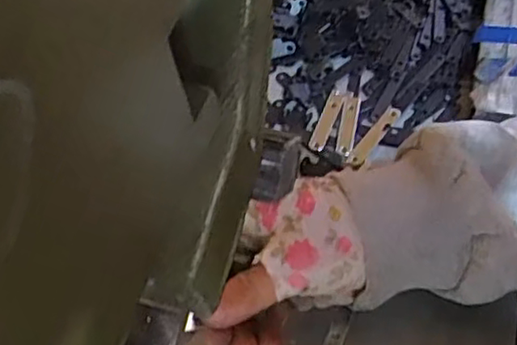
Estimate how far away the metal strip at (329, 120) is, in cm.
45.9
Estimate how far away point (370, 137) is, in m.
0.44
